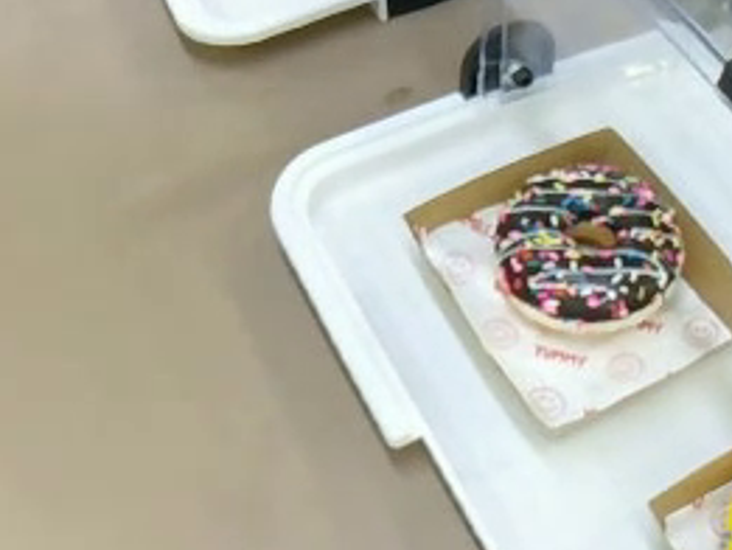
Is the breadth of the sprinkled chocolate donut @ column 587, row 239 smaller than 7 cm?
no
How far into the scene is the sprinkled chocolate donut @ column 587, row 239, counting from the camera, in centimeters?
I'd say 49.3 cm.
